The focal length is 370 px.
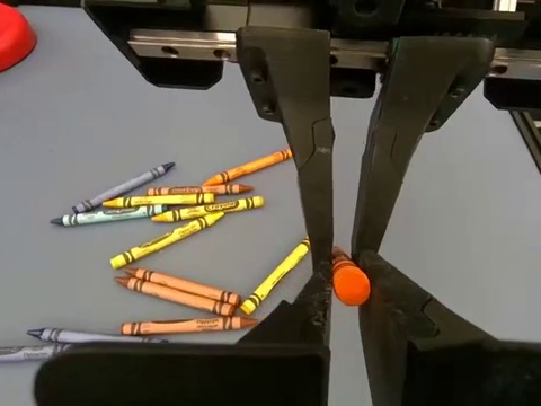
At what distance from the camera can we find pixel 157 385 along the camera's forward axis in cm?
3.6

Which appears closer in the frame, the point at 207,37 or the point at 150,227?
the point at 207,37

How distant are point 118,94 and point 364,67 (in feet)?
1.150

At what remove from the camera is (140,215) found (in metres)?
0.308

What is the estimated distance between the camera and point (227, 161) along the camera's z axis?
34.8 cm

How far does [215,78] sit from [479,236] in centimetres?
25.1

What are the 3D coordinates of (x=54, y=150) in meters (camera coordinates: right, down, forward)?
(-0.204, -0.050, 0.358)

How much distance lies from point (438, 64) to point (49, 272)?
0.292m

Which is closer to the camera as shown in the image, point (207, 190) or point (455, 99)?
point (455, 99)

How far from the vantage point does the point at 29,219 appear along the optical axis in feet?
1.018

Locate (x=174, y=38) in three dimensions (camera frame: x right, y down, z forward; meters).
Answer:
(-0.035, -0.059, 0.134)

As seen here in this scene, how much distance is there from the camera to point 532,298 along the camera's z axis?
260 millimetres

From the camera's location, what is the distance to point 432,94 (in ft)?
0.358

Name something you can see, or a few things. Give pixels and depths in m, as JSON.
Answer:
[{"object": "loose crayons", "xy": [174, 214], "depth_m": 0.305}]

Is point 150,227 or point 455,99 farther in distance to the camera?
point 150,227

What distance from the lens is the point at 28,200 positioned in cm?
32.3

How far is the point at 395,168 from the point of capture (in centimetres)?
11.4

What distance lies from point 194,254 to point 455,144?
0.277 meters
